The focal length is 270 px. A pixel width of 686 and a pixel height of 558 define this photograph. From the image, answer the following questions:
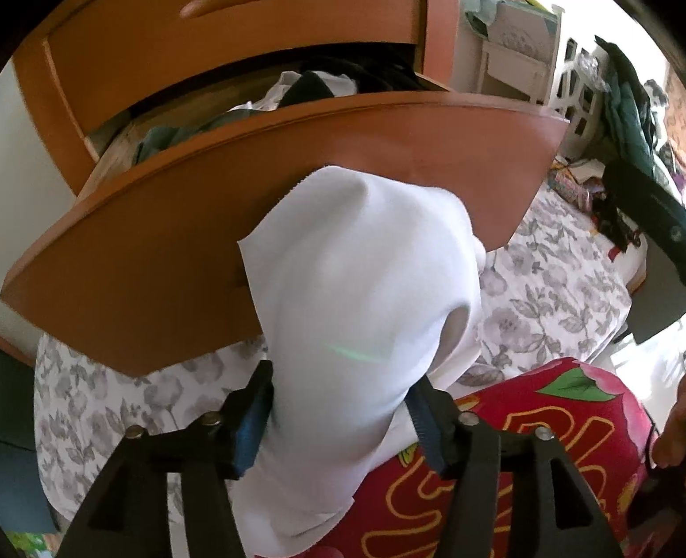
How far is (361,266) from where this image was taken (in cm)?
8.7

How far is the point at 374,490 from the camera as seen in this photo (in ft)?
0.341

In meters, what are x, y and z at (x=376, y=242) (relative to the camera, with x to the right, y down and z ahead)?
(0.011, -0.012, 0.089)

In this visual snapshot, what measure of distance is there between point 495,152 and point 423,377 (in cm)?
13.2

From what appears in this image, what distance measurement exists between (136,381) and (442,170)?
425 millimetres

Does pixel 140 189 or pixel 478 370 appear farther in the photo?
pixel 478 370

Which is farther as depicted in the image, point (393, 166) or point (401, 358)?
point (393, 166)

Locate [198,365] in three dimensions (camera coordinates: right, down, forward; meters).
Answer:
(-0.184, 0.108, 0.299)

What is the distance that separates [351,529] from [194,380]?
0.279 meters

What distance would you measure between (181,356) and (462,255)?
0.652ft

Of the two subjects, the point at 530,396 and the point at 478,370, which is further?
the point at 478,370

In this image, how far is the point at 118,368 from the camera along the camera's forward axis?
15.2cm

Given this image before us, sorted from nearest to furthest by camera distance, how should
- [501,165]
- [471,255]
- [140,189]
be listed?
[140,189] < [471,255] < [501,165]

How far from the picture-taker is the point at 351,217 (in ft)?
0.297

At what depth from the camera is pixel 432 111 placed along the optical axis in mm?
99

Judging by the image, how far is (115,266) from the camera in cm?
9.3

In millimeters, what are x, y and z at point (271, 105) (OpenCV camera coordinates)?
(-59, -147, 190)

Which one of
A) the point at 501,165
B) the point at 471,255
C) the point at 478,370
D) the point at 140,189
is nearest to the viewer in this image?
the point at 140,189

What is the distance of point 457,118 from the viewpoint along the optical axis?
10.4 cm

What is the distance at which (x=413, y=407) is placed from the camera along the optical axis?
9.2 cm

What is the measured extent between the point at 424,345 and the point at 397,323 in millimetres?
15

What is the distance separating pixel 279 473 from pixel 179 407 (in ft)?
0.832

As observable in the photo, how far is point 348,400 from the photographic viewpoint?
0.083 metres
